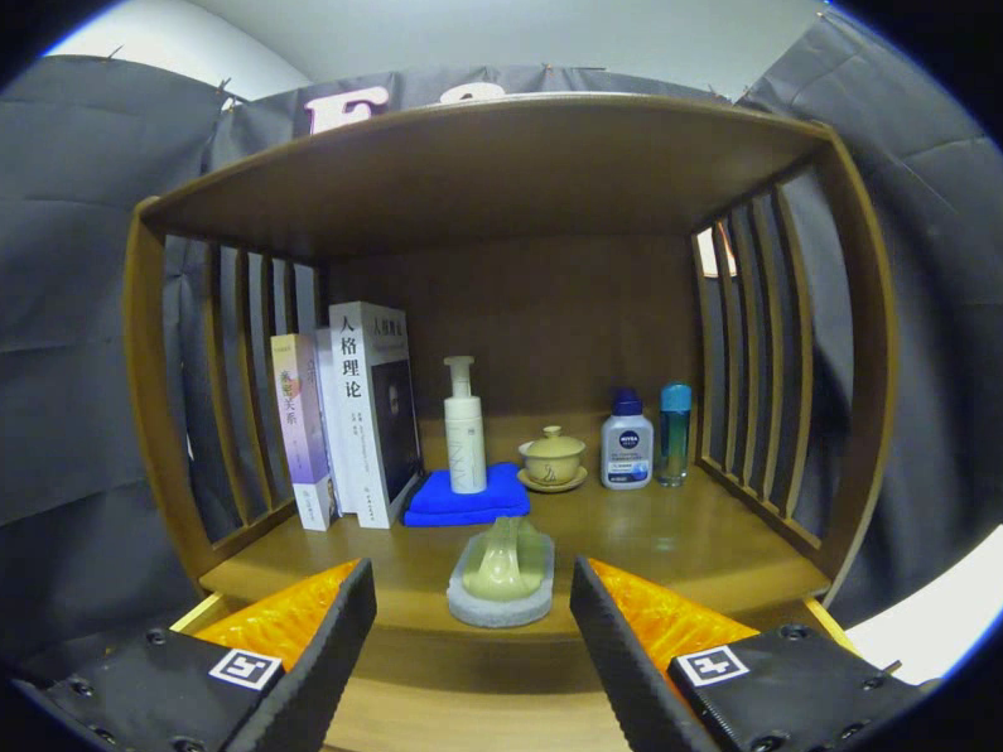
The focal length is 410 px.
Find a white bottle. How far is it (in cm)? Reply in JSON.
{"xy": [461, 409], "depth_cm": 46.9}
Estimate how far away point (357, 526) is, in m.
0.421
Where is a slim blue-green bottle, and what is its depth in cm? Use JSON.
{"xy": [674, 396], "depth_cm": 44.4}
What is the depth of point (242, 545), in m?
0.350
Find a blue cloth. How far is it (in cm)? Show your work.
Location: (438, 507)
Opposite edges: (410, 503), (524, 489)
Size in pixels = √((524 − 410)² + (503 − 489)²) = 115 px
Physical size ≈ 12.6 cm
Depth = focal length × physical size / size in pixels = 410 × 12.6 / 115 = 44.9 cm
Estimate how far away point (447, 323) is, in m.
0.558
